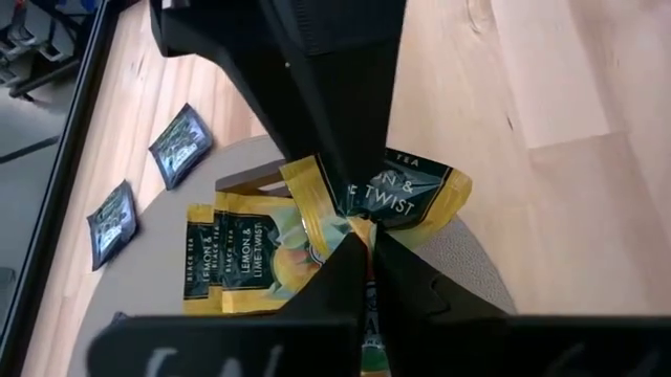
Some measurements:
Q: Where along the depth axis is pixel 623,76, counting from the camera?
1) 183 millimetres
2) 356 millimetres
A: 1
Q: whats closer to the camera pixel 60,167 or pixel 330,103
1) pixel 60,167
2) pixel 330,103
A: 2
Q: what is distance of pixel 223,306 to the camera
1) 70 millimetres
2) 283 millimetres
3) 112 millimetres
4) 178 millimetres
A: 4
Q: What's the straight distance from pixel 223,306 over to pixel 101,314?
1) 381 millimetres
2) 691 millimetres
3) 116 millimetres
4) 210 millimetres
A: 4
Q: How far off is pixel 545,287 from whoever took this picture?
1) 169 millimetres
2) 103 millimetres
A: 1
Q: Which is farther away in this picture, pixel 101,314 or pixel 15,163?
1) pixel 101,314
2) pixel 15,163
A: 2
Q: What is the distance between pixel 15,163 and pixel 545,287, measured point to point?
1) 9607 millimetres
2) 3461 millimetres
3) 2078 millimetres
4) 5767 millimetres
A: 2
